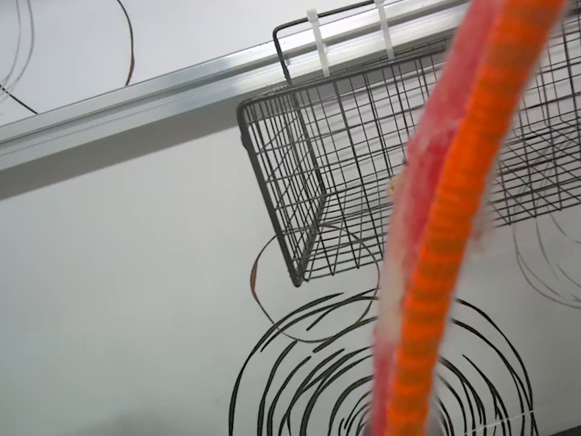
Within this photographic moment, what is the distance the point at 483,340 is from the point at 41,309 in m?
0.42

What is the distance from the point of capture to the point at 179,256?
45.6cm

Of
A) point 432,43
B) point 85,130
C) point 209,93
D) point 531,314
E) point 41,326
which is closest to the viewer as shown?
point 432,43

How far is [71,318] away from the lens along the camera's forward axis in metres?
0.49

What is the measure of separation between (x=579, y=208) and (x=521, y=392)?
0.624 feet

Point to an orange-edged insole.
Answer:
(493, 54)

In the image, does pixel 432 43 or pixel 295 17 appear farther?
pixel 295 17

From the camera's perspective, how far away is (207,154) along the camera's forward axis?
419 millimetres

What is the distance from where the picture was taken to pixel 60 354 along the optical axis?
1.661 ft

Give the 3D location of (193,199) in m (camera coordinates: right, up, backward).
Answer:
(-0.081, 0.017, -0.436)

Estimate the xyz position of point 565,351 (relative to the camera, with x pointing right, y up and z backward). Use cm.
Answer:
(27.9, -12.9, -41.8)

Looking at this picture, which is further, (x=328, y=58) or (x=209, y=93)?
(x=209, y=93)

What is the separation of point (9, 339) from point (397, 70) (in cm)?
43.3

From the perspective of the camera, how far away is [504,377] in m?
0.44

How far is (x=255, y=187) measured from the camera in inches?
16.65

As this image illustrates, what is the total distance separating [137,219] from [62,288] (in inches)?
3.86

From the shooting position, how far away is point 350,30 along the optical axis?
32.4cm

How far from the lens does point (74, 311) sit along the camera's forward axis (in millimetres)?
489
